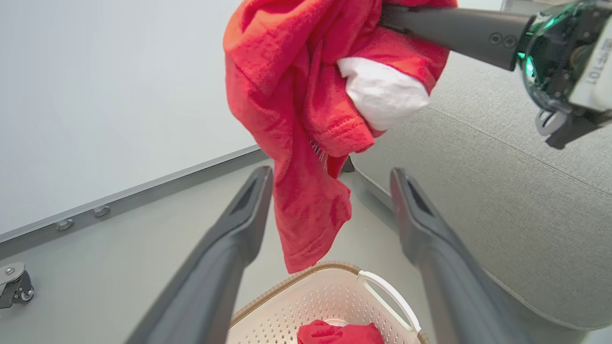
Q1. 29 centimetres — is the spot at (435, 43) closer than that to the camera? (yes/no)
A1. Yes

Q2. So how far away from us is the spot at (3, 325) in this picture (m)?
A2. 0.582

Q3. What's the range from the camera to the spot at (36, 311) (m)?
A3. 0.604

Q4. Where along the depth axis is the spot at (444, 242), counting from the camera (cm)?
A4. 8.0

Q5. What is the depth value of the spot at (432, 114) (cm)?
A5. 49.8

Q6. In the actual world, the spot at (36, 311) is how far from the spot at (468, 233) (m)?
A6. 0.845

